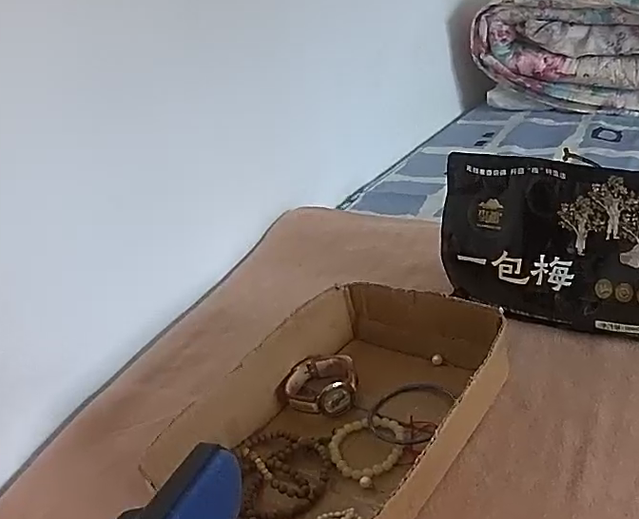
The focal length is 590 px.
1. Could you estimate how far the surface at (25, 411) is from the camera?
around 51.0 centimeters
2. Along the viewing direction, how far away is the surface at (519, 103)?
around 120.0 centimeters
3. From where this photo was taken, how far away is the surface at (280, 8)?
around 74.8 centimeters
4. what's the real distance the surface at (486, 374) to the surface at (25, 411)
around 43.3 centimeters
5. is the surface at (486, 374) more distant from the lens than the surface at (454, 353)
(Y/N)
N
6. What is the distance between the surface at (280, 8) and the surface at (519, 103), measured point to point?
around 66.9 centimeters
